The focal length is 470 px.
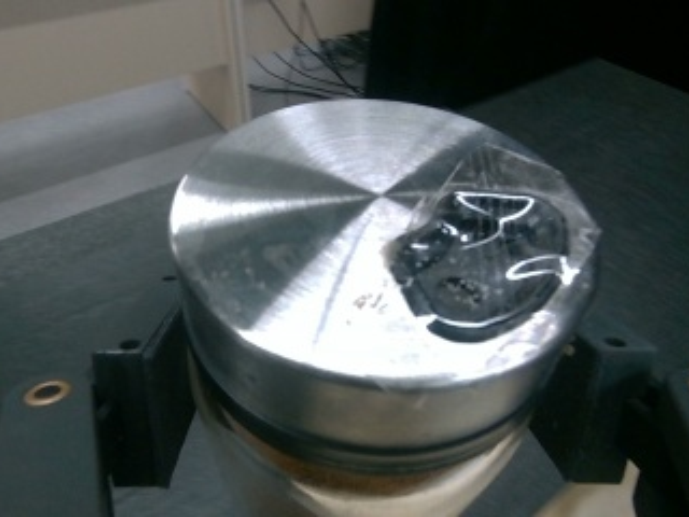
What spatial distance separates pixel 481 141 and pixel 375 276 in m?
0.036

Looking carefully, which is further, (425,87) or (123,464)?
(425,87)

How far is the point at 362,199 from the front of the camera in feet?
0.230

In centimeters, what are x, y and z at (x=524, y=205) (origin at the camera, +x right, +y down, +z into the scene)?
(2.7, -0.8, 7.2)

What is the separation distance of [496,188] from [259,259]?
0.038 meters

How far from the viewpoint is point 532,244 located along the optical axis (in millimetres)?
67

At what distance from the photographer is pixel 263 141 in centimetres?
7.9

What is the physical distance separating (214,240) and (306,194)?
0.015 metres

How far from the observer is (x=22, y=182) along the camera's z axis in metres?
1.517

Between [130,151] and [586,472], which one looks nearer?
[586,472]

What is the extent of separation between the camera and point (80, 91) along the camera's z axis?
4.088ft

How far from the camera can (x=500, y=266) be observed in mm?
64

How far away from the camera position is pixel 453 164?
77 mm

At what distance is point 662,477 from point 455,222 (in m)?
0.046

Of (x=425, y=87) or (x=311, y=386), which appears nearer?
(x=311, y=386)

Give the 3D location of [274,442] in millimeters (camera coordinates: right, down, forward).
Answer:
(-10, 26, 66)

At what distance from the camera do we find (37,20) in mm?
1103

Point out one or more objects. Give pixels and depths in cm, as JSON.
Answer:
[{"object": "lid", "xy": [341, 240], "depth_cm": 6.5}]
